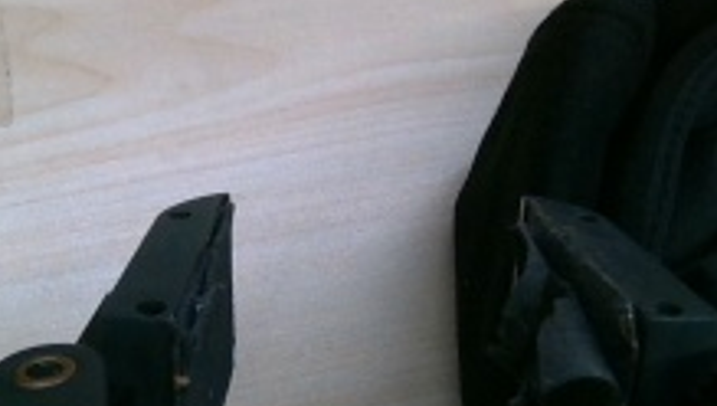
The real-world distance between the spot at pixel (456, 34) and the spot at pixel (250, 152) is approximately 6.9 centimeters.
Between the spot at pixel (705, 165) and the spot at pixel (482, 80), the lens is nearest to the spot at pixel (705, 165).
Comparing how far the spot at pixel (417, 44) and the spot at pixel (469, 394) are from the camera, the nearer is the spot at pixel (469, 394).
The depth at the spot at pixel (250, 152) is 17.0 centimeters.
The z-distance from the camera to the spot at pixel (633, 168) is 13.8 centimeters.
The spot at pixel (456, 34) appears at a camera distance of 19.9 centimeters.
The spot at pixel (633, 168) and the spot at pixel (705, 165) are 2.6 centimeters apart.
